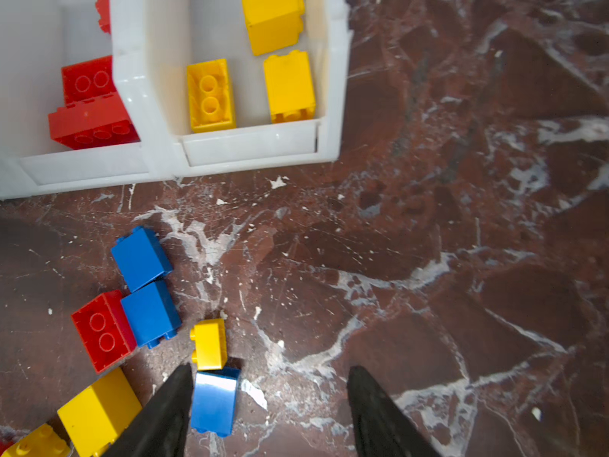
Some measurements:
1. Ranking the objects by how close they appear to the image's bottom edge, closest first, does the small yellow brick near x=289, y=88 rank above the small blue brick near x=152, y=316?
no
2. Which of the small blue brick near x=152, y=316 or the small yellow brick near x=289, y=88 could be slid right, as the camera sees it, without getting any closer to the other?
the small yellow brick
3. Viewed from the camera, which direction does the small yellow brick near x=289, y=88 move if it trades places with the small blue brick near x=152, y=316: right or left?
left
